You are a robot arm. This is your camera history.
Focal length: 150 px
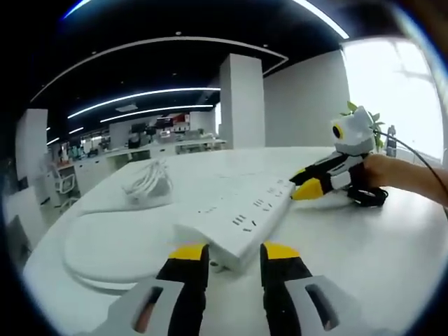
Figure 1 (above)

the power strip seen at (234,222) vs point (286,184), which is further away The farther one is point (286,184).
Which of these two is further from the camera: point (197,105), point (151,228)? point (197,105)
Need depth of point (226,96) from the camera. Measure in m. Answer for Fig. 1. Somewhere near 2.70 m.
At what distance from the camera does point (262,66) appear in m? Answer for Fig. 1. Depth: 2.86 m.
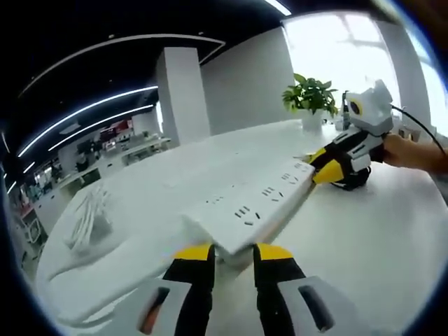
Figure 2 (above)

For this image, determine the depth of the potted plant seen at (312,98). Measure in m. About 0.67 m from the camera.
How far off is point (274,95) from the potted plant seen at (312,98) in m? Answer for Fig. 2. Around 1.84 m.
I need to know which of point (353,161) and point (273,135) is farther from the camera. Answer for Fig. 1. Farther: point (273,135)
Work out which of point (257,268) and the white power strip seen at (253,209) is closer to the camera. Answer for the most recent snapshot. Point (257,268) sits closer.
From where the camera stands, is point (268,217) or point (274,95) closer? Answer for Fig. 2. That would be point (268,217).
